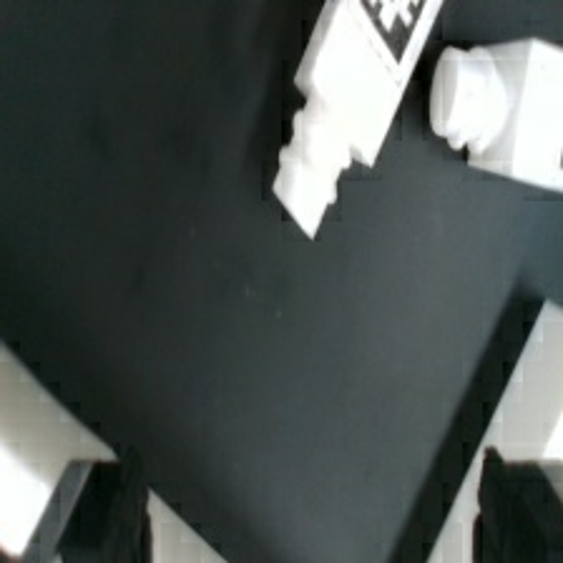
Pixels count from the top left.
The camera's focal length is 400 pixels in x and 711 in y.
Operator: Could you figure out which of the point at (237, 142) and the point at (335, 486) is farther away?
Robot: the point at (335, 486)
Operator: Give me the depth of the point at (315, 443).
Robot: about 19.0 cm
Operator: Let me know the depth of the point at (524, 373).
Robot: about 19.9 cm
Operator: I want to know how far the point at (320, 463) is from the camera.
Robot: about 19.2 cm
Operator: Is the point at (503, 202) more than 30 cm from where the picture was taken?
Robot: no
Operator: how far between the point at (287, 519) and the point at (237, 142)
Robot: about 10.4 cm
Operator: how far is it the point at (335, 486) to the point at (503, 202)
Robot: about 11.2 cm
